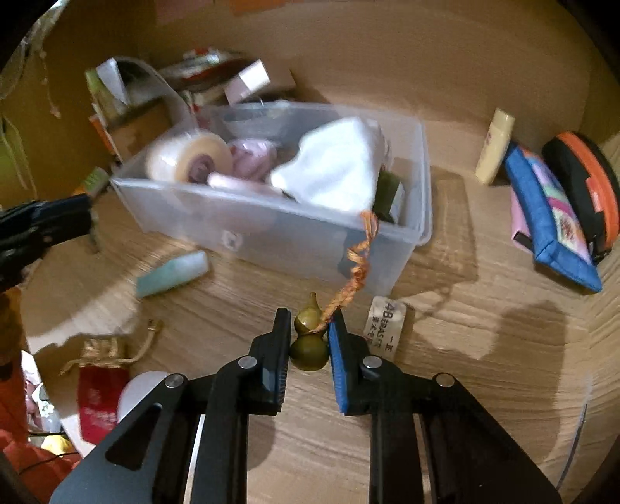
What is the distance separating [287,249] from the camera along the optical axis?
0.490 ft

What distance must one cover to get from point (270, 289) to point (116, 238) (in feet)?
0.712

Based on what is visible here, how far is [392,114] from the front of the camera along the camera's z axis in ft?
0.611

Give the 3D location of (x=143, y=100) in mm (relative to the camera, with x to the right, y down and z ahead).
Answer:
(-249, -241, 243)

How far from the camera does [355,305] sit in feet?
0.524

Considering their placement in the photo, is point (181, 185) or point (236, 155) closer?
point (181, 185)

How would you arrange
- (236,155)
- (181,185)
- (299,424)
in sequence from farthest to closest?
(236,155) > (181,185) > (299,424)

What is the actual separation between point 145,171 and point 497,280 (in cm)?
34.6

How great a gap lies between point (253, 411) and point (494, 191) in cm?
33.5

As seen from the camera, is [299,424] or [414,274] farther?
[414,274]

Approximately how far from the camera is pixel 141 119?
0.682 ft

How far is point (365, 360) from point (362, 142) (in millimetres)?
136

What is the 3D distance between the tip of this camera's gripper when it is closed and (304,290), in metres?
0.043

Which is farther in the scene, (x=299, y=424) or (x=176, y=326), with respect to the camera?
(x=176, y=326)

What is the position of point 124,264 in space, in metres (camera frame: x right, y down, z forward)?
(-0.189, 0.007, 0.198)

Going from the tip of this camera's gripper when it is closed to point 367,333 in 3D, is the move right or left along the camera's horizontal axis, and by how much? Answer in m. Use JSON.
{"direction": "right", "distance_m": 0.036}

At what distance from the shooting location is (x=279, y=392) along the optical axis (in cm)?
6.8

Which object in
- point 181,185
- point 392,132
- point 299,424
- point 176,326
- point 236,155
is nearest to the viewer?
point 299,424

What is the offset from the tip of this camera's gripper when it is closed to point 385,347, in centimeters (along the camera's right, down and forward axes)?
(4.6, 1.7, 0.0)

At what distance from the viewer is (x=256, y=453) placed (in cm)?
10.3

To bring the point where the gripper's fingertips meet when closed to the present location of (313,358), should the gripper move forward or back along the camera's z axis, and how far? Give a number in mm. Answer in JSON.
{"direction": "back", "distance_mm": 29}

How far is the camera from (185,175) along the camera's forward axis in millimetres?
156

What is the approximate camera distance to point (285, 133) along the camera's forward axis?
249mm

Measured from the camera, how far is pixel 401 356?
0.135 meters

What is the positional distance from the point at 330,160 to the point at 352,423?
0.543 ft

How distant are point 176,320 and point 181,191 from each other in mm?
96

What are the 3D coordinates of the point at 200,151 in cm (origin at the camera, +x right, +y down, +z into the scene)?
(-8.2, -8.2, 15.9)
